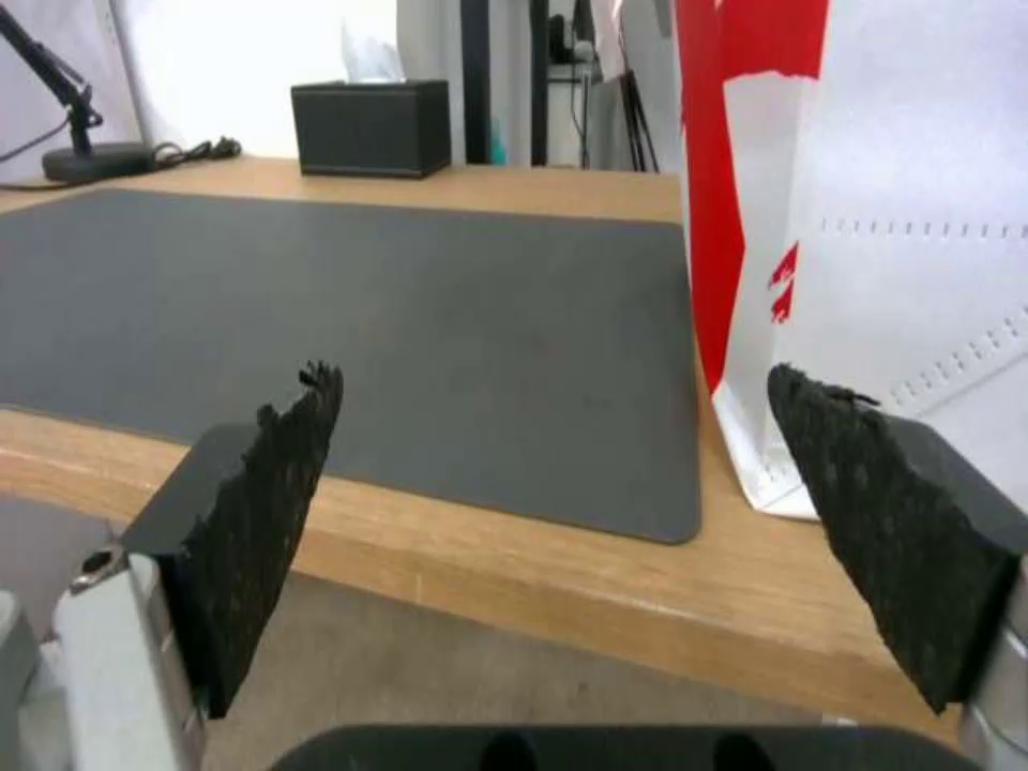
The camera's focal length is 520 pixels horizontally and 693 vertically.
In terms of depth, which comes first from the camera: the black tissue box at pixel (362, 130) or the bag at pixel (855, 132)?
The bag is in front.
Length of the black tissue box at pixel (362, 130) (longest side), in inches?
8.9 in end to end.
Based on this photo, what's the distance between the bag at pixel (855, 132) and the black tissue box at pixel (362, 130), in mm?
Somewhere around 694 mm.
